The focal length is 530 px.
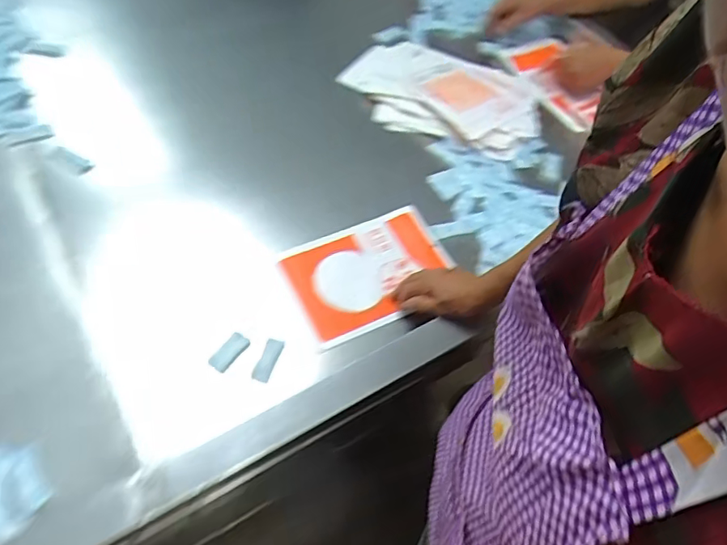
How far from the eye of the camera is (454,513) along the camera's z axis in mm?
479

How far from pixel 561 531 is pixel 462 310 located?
401 millimetres

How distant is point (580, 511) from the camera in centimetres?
24.8

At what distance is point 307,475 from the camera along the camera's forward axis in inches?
42.21

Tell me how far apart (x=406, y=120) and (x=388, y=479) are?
0.745 meters

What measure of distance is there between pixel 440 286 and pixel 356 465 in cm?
60.1

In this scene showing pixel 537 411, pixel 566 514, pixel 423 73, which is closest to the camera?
pixel 566 514

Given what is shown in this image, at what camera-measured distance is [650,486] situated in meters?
0.210

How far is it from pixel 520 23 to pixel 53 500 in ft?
3.875

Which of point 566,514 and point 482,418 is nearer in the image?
point 566,514

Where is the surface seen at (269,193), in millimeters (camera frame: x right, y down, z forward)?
(-314, -263, 1753)

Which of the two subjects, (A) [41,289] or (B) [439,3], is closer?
(A) [41,289]

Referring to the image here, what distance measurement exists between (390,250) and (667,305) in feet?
1.983

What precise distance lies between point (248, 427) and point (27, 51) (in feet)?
2.601

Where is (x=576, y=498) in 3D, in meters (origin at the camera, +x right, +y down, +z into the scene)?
(0.102, 0.109, 0.253)

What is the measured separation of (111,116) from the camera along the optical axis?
3.877 ft

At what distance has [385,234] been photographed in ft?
2.672

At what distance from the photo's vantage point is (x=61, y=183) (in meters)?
0.795

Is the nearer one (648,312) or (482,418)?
(648,312)

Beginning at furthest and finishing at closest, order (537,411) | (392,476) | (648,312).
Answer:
(392,476) → (537,411) → (648,312)

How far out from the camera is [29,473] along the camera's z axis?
56.1cm

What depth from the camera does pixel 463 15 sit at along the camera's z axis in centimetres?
119.7

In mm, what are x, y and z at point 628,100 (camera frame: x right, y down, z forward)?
(155, -101, 307)
